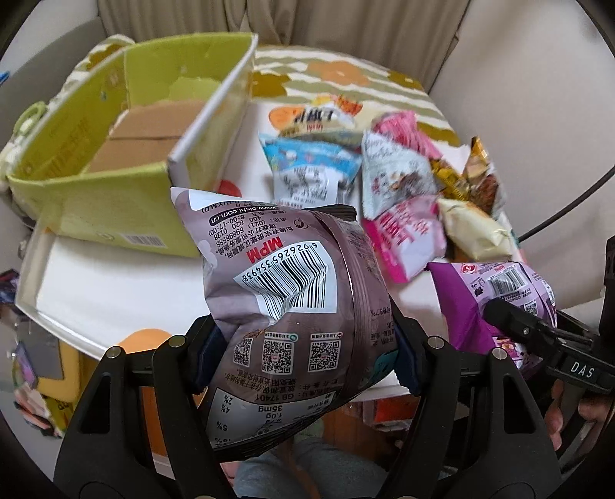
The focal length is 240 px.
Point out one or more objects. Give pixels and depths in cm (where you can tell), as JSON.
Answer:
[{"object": "brown bag", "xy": [284, 276], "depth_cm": 7.7}, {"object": "white tabletop", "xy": [96, 284]}, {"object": "green box", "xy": [115, 115]}]

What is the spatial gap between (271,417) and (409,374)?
0.162 feet

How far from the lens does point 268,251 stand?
7.8 centimetres

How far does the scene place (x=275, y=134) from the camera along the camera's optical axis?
12.47 inches

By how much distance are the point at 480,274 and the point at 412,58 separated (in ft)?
4.88

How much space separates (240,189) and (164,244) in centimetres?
10.8

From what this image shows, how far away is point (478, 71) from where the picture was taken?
0.69 metres

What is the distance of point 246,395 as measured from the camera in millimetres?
60

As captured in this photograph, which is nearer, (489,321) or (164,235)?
(489,321)

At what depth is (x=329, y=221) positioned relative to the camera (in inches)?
3.75

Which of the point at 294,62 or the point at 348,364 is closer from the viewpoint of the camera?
the point at 348,364

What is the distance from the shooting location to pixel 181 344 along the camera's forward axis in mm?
70

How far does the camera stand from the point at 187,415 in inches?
1.66

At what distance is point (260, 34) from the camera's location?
3.067 feet

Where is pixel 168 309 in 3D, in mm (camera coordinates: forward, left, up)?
(182, 126, -68)

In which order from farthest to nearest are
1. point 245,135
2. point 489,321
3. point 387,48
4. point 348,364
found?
point 387,48, point 245,135, point 489,321, point 348,364

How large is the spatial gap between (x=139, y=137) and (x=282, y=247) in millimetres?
351

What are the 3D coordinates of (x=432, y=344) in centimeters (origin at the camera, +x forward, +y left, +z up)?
(7.0, -4.6, -4.0)
